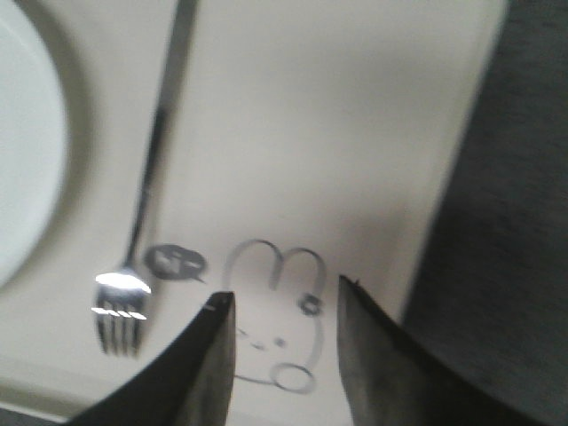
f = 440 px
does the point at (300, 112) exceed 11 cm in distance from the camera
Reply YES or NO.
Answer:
YES
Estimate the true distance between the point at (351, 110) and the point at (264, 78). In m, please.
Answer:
0.045 m
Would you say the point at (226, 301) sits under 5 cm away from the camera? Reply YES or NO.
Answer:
NO
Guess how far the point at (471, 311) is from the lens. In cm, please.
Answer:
21.5 cm
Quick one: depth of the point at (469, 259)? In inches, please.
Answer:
8.4 in
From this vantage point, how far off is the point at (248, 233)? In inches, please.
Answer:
8.5 in
